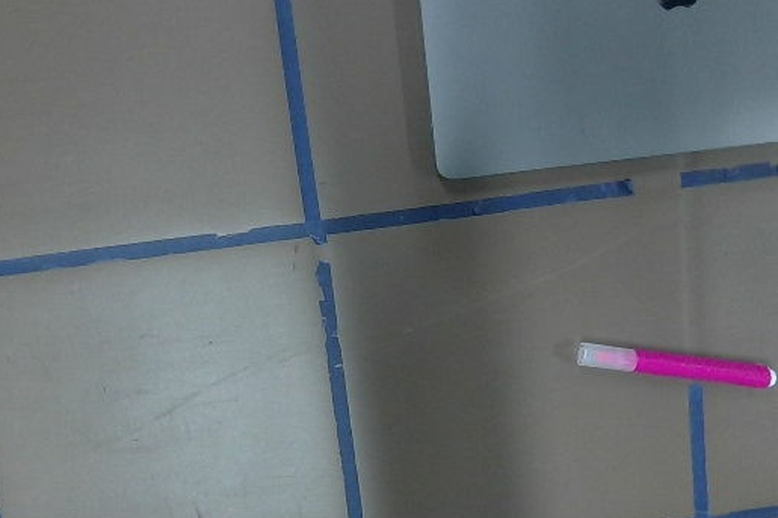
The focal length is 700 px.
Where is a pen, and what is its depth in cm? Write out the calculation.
Position in the image: (674, 363)
Edge pixels: (576, 353), (775, 378)
Size in the image = √((775 - 576)² + (378 - 353)²) = 201 px
Physical size ≈ 13.8 cm
Distance from the camera = focal length · physical size / size in the image = 700 · 13.8 / 201 = 48.1 cm
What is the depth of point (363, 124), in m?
0.438
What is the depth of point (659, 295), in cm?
46.4
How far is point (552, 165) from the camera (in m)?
0.440
